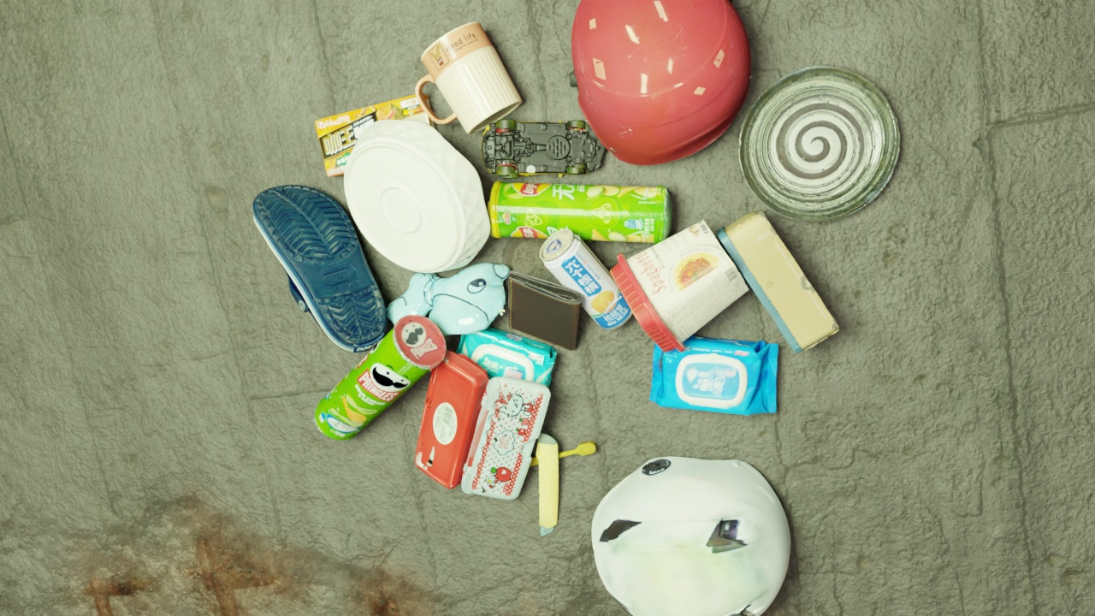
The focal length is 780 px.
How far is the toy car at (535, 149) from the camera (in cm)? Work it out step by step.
Opposite edges: (482, 149), (605, 149)
True span: about 15.2 cm
Apparent span = 605 - 482 = 123 px
Distance from the camera = focal length * true span / apparent span = 780 * 15.2 / 123 = 96.4 cm
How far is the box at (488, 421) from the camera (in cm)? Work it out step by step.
Opposite edges: (482, 369), (443, 486)
True span: about 15.9 cm
Apparent span = sqrt((482 - 443)^2 + (486 - 369)^2) = 123 px
Distance from the camera = focal length * true span / apparent span = 780 * 15.9 / 123 = 100.8 cm
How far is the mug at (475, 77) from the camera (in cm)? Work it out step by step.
Opposite edges: (438, 38), (485, 126)
True span: about 12.1 cm
Apparent span = sqrt((485 - 438)^2 + (126 - 38)^2) = 100 px
Distance from the camera = focal length * true span / apparent span = 780 * 12.1 / 100 = 94.4 cm
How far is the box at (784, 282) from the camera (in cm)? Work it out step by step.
Opposite edges: (738, 219), (821, 342)
True span: about 17.4 cm
Apparent span = sqrt((821 - 738)^2 + (342 - 219)^2) = 148 px
Distance from the camera = focal length * true span / apparent span = 780 * 17.4 / 148 = 91.7 cm
